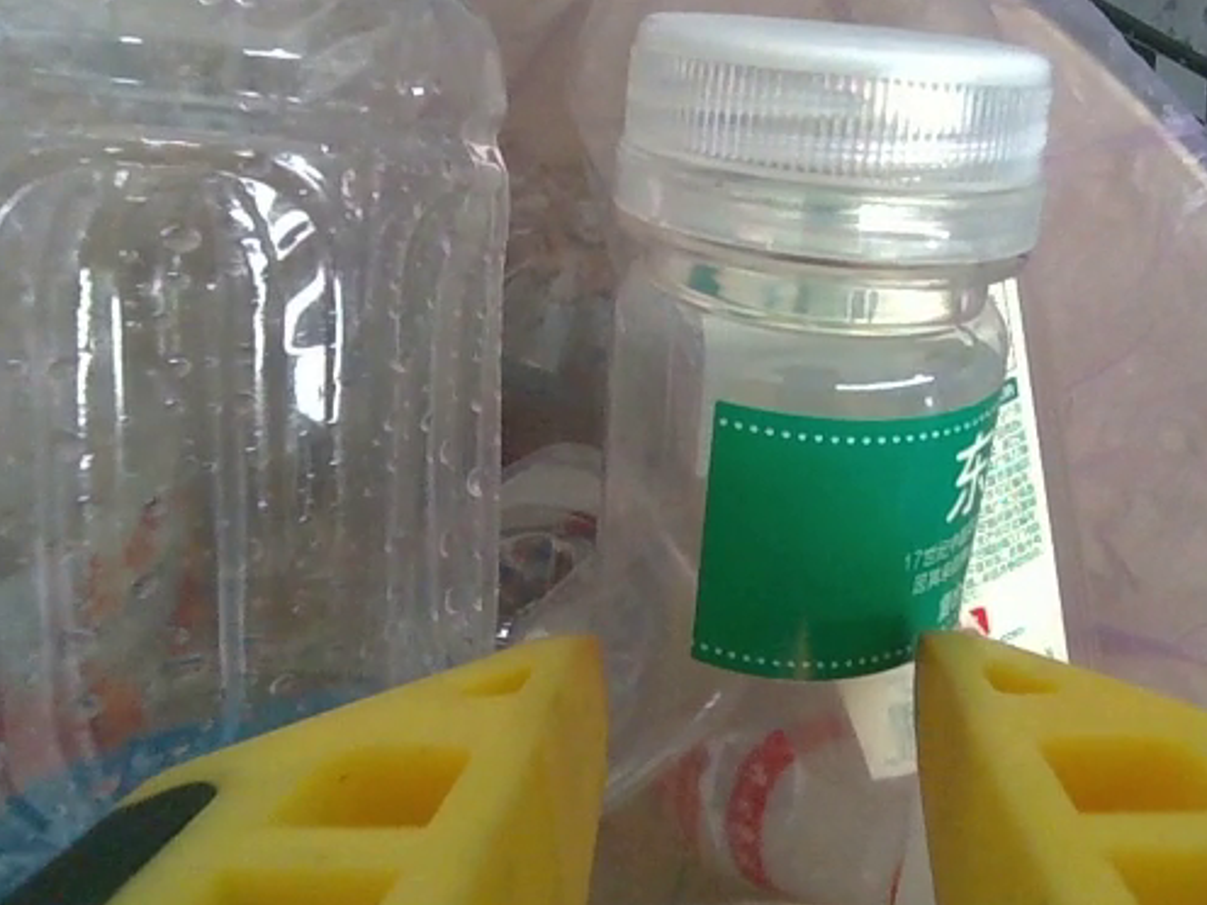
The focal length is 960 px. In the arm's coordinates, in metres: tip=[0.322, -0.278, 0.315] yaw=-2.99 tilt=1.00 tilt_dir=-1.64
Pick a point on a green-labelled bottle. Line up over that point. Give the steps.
Green-labelled bottle: at (835, 475)
Spot straight below the gripper: (710, 708)
Gap right in the picture ≈ 0.002 m
Gap up in the picture ≈ 0.016 m
Picture right, in the arm's axes = (cos(yaw), sin(yaw)) = (cos(-2.99), sin(-2.99)) = (-0.989, -0.151)
Picture up, in the arm's axes = (-sin(yaw), cos(yaw)) = (0.151, -0.989)
Move = gap right · picture right + gap up · picture up = 0.002 · (-0.989, -0.151) + 0.016 · (0.151, -0.989) = (0.000, -0.016) m
Target = tip + move = (0.322, -0.278) + (0.000, -0.016) = (0.322, -0.294) m
Distance to move = √(0.000² + (-0.016)²) = 0.016 m
Lined up before moving (within 0.02 m)? 0.016 < 0.02, so yes
